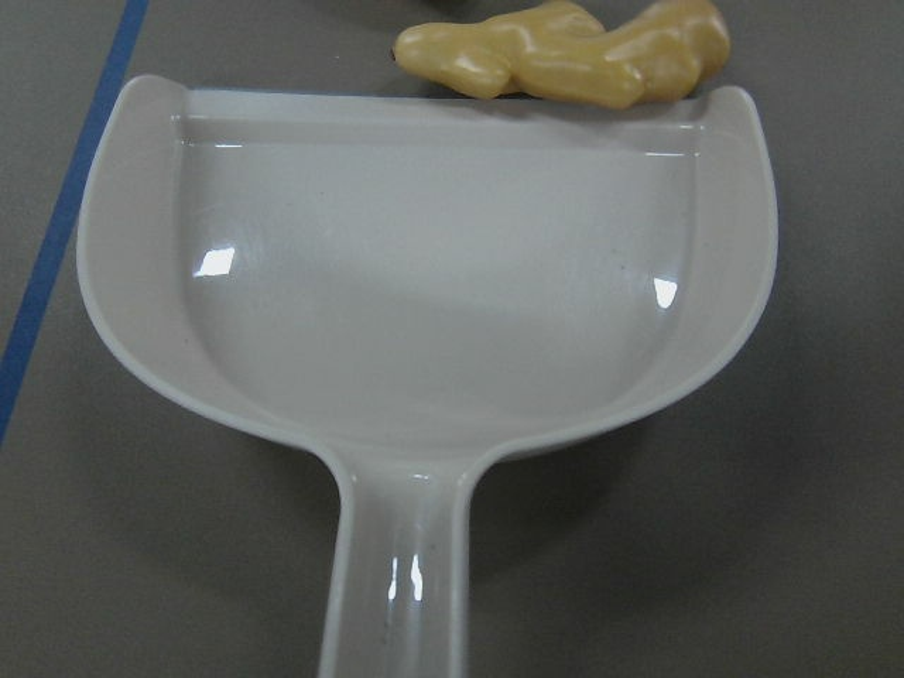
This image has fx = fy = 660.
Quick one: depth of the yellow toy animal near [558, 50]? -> Around 25.2 cm
